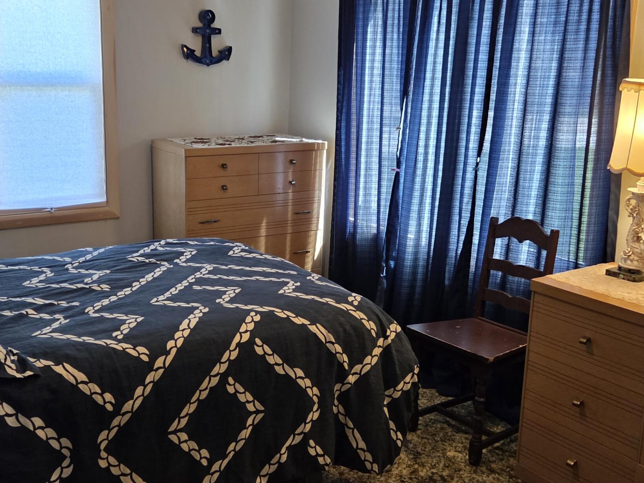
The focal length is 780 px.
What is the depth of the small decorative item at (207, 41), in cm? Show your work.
Edge pixels: (201, 10), (227, 60)
Physical size ≈ 31.8 cm
Apparent size = √((227 − 201)² + (60 − 10)²) = 56 px
Depth = focal length × physical size / apparent size = 780 × 31.8 / 56 = 442.9 cm
